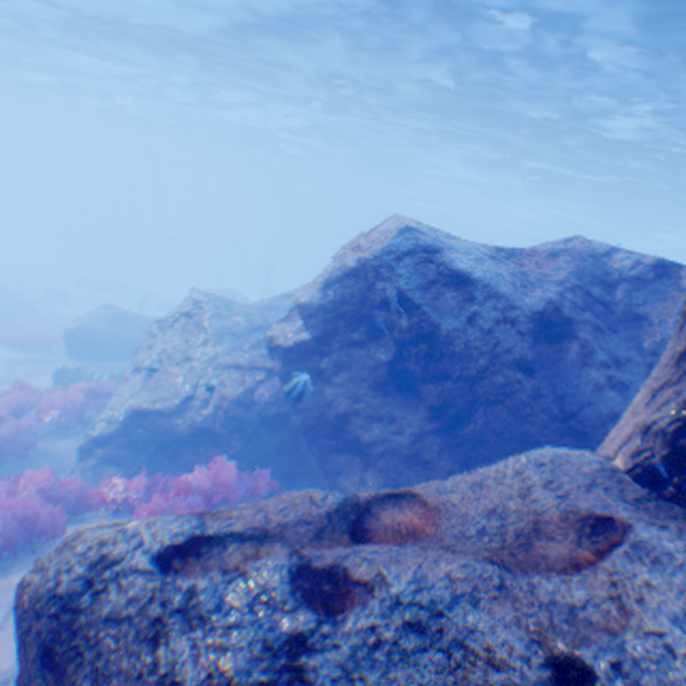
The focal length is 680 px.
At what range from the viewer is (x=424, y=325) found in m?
8.17

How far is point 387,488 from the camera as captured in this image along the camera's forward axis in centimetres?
521

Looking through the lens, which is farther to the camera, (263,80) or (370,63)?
(263,80)

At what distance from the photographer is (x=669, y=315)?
8.12 metres

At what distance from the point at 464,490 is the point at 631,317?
178 inches

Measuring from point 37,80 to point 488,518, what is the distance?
168 feet

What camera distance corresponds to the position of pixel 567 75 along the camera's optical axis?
2201cm

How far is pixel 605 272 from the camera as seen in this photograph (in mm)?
8765

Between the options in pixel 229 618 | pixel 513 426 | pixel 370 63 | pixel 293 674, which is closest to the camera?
pixel 293 674

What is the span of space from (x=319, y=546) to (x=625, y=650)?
1.88m

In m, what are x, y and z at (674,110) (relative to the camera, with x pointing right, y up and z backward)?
(12.26, 8.58, -22.75)

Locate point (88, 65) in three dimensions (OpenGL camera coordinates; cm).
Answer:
(-1381, 1560, -3899)

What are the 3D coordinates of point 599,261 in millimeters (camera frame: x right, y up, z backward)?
(3532, 1110, -8884)

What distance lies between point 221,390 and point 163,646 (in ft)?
25.9

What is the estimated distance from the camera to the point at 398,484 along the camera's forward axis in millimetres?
5307

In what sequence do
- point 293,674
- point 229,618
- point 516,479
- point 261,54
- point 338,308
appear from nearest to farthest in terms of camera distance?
point 293,674 → point 229,618 → point 516,479 → point 338,308 → point 261,54

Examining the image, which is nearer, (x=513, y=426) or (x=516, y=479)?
(x=516, y=479)

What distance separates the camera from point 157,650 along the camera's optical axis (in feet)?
13.7

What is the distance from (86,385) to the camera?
1741 cm

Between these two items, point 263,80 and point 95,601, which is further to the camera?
point 263,80

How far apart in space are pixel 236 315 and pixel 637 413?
9.97 meters

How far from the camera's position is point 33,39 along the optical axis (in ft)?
118

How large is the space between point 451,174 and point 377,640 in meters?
46.7
